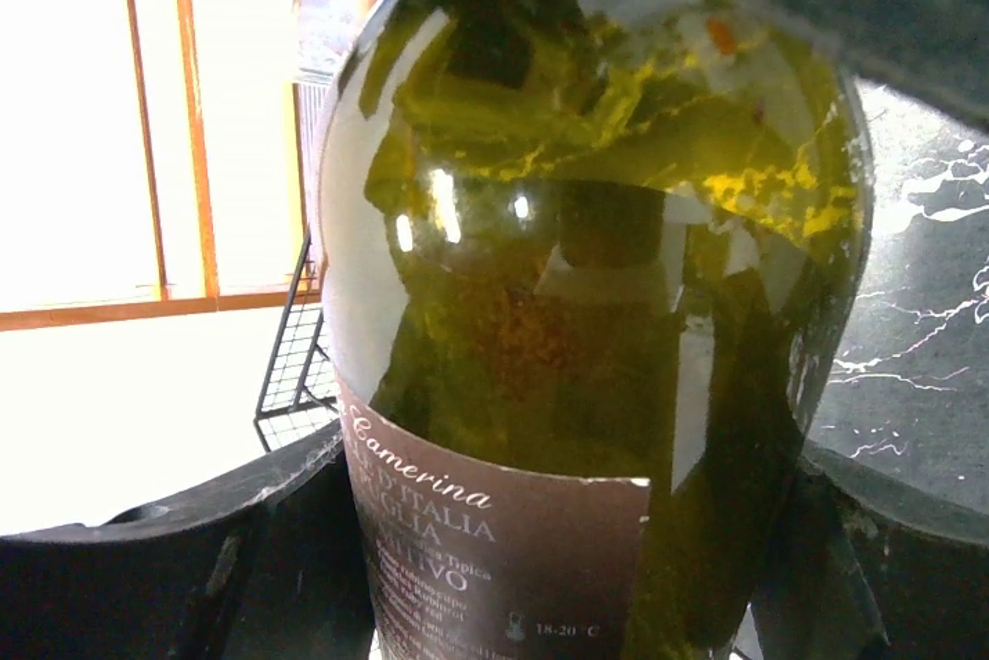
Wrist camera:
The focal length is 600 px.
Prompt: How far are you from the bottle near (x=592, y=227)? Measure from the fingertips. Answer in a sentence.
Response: From the end effector fingertips to the bottle near (x=592, y=227) it is 9.5 centimetres.

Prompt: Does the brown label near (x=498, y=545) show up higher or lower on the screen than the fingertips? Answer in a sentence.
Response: In the photo, the brown label near (x=498, y=545) appears lower than the fingertips.

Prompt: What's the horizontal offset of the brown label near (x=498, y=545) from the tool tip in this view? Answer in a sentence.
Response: The left/right displacement of the brown label near (x=498, y=545) relative to the tool tip is 0.7 centimetres left.

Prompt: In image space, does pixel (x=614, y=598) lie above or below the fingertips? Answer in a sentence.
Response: Pixel (x=614, y=598) appears below the fingertips in the picture.

